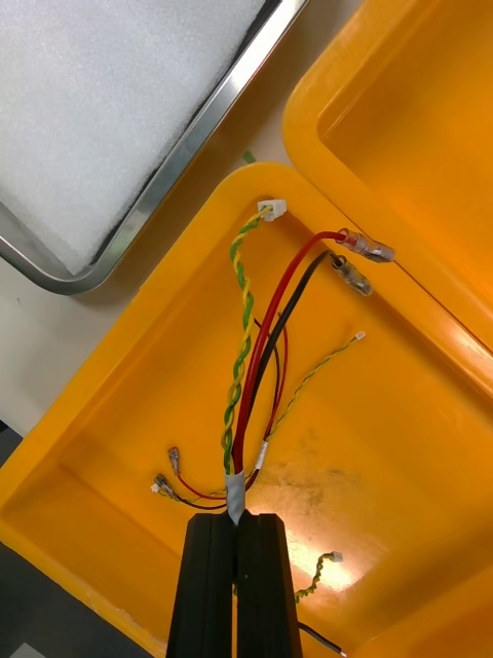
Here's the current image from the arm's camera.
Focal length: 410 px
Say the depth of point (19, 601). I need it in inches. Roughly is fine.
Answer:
58 inches.
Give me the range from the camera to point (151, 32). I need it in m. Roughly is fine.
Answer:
0.22 meters.
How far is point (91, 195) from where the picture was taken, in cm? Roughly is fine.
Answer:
26 centimeters.
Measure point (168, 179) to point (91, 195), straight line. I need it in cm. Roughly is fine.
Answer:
6 centimeters.
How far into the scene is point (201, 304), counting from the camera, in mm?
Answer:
273 millimeters.
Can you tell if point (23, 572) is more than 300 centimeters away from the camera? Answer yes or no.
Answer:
No.
